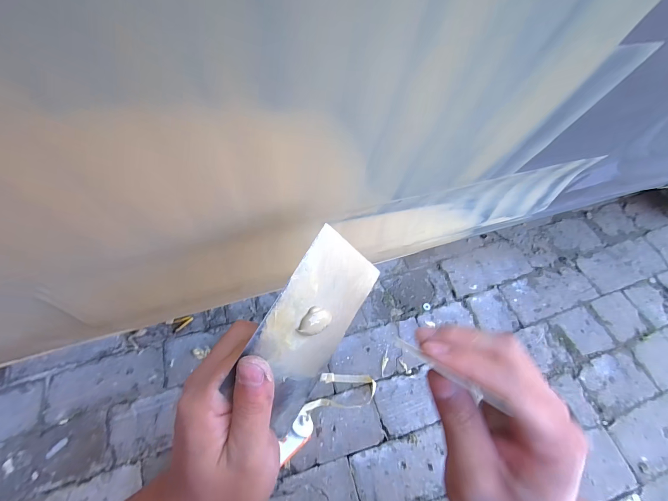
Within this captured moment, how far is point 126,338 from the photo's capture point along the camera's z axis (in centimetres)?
70.8

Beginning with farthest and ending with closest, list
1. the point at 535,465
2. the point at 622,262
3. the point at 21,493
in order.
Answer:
the point at 622,262
the point at 21,493
the point at 535,465

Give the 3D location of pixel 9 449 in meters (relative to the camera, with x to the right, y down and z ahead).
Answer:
(-0.623, 0.383, 0.593)

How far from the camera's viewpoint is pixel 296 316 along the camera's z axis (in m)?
0.211

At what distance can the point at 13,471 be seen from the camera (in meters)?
0.574

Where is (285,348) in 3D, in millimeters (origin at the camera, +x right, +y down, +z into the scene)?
(-33, 67, 211)

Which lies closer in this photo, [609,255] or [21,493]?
[21,493]

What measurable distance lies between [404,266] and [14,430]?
0.892 metres

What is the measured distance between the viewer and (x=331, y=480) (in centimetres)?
58.6

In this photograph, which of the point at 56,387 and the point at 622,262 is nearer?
the point at 56,387

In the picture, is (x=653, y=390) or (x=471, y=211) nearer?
(x=471, y=211)

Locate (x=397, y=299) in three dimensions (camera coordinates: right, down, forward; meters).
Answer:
(0.158, 0.122, 0.765)

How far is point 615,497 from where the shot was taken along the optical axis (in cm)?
58.5

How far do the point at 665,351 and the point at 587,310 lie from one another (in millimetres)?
165

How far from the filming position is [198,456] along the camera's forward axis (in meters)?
0.178

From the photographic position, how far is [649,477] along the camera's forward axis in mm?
594

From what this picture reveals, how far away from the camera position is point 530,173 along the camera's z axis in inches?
12.95

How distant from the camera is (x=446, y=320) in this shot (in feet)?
2.407

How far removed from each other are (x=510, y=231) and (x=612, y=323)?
30.8 cm

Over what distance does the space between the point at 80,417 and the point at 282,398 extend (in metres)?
0.666

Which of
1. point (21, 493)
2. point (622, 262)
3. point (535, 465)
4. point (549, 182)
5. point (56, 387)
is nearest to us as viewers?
point (535, 465)

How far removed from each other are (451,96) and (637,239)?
3.237ft

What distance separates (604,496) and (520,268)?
0.471 m
